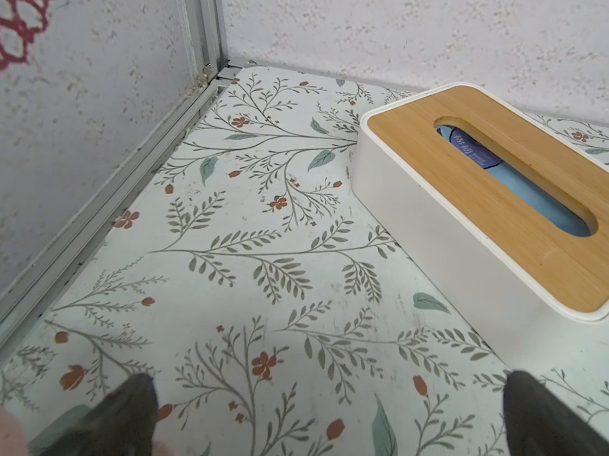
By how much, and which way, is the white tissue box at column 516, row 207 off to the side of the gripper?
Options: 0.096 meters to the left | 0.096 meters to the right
0.096 meters to the right
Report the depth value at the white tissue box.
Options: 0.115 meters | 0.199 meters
0.199 meters
